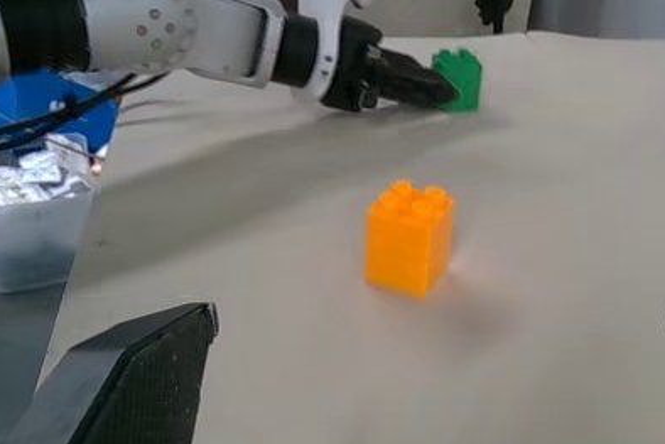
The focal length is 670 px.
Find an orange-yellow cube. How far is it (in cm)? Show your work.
Location: (409, 223)
Endpoints: (404, 293), (412, 187)
Size in the image = √((412 − 404)² + (293 − 187)²) = 106 px
Real size ≈ 4.9 cm
Depth = focal length × real size / size in the image = 670 × 4.9 / 106 = 31.0 cm
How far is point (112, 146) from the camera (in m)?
0.426
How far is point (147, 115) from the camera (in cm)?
47.2
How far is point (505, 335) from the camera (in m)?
0.292
